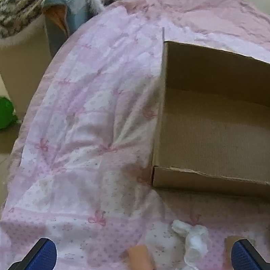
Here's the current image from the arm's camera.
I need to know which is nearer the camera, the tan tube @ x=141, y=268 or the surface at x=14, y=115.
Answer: The tan tube @ x=141, y=268.
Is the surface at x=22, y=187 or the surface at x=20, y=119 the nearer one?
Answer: The surface at x=22, y=187.
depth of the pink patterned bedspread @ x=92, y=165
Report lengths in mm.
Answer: 289 mm.
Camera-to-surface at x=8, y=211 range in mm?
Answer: 235 mm.
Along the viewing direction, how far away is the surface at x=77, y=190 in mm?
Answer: 265 mm.
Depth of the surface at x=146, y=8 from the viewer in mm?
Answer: 980 mm.
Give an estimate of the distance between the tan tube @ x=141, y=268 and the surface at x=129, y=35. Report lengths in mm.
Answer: 608 mm.
